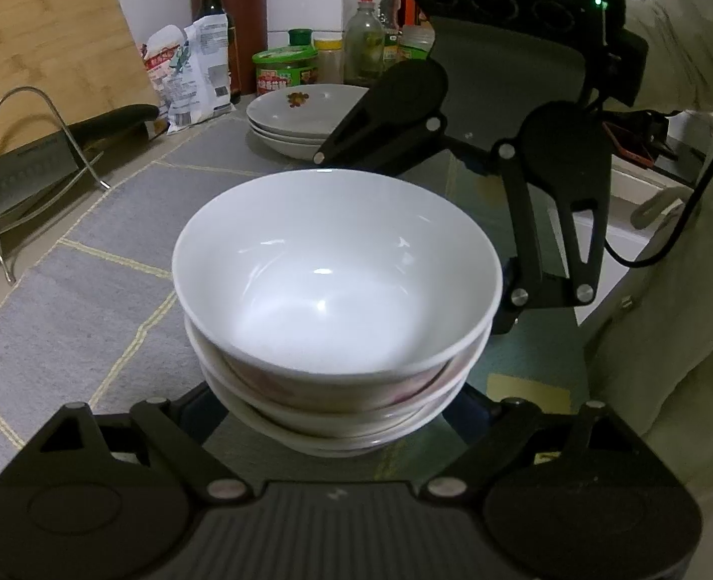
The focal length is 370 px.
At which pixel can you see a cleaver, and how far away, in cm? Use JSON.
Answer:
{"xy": [25, 179], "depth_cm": 22.0}

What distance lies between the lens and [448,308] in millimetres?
135

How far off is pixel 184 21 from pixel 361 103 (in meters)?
0.505

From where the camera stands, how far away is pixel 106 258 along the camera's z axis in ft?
0.812

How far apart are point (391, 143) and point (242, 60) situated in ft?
1.575

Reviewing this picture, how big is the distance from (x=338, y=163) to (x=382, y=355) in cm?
10.8

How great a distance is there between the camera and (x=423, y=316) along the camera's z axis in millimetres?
146

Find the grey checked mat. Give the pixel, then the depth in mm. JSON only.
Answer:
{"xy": [105, 234], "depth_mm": 269}

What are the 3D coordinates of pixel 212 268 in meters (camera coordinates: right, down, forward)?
(-0.052, -0.008, 0.128)

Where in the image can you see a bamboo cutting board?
[30, 38]

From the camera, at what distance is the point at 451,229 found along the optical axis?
0.138 m

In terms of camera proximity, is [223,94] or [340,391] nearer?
[340,391]

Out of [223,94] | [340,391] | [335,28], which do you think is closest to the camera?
[340,391]

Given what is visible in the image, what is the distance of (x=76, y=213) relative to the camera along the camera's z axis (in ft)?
0.967

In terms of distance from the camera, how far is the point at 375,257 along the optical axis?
0.159 metres

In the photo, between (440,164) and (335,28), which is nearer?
(440,164)

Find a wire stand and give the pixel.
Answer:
(40, 103)

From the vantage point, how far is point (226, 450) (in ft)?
0.515

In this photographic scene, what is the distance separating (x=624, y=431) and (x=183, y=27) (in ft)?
2.232

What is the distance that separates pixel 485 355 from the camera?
20.5 centimetres

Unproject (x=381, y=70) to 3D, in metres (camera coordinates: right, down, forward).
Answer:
(0.048, -0.387, 0.579)
